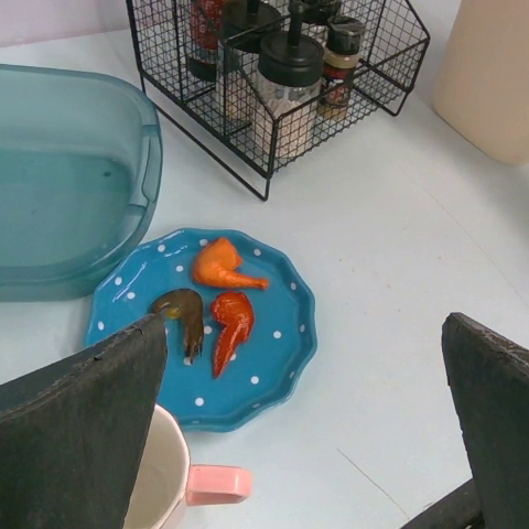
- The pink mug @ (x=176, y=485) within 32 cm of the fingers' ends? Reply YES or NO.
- YES
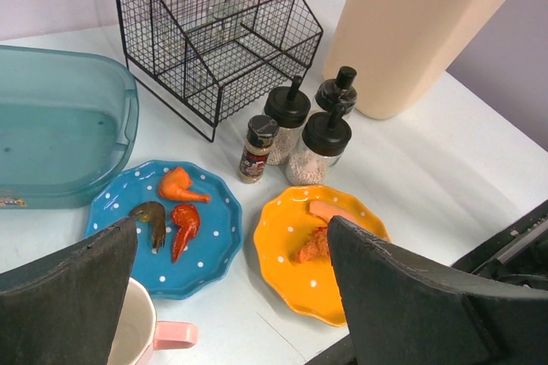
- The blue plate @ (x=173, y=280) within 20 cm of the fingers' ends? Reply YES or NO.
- NO
